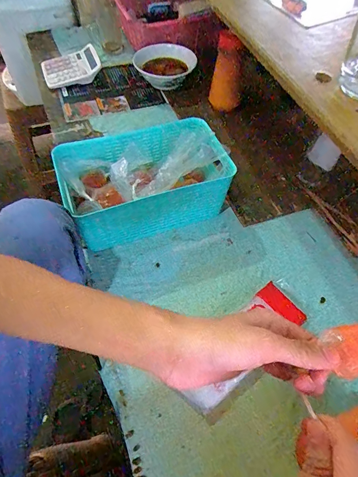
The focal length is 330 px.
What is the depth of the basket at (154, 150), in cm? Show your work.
Edges: (62, 203), (232, 161)
Actual size ~ 31.6 cm
Size in pixels = sqrt((232 - 62)**2 + (203 - 161)**2) = 175 px
Distance from the camera = focal length * actual size / size in pixels = 330 * 31.6 / 175 = 59.6 cm
